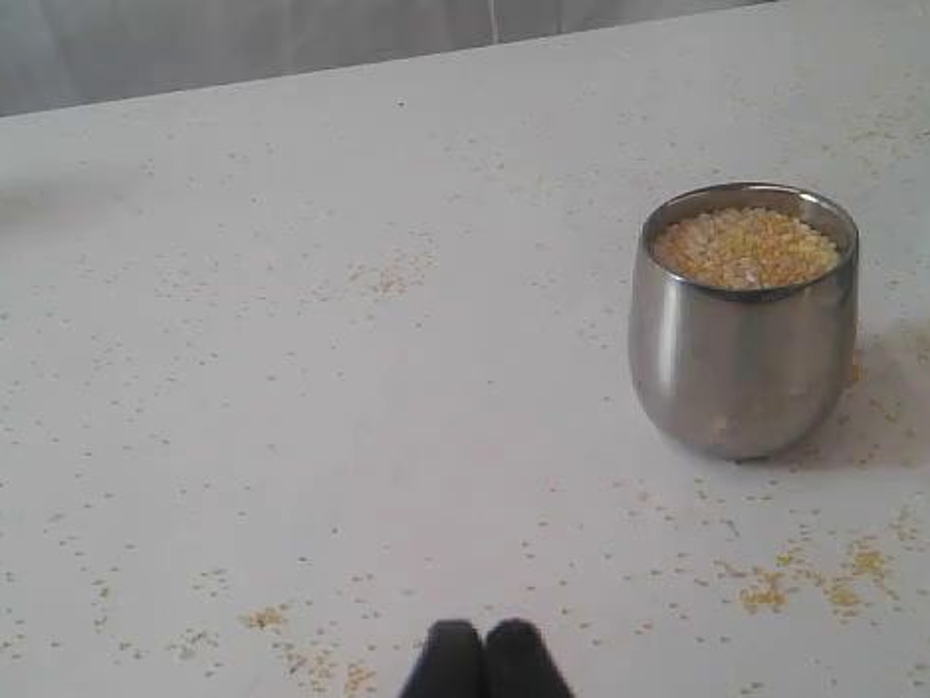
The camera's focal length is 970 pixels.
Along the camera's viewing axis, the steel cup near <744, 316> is 29.0 cm out.
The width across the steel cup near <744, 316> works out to 7.0 cm.
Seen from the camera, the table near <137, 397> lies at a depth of 41.3 cm.
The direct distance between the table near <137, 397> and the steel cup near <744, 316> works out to 25.4 cm.
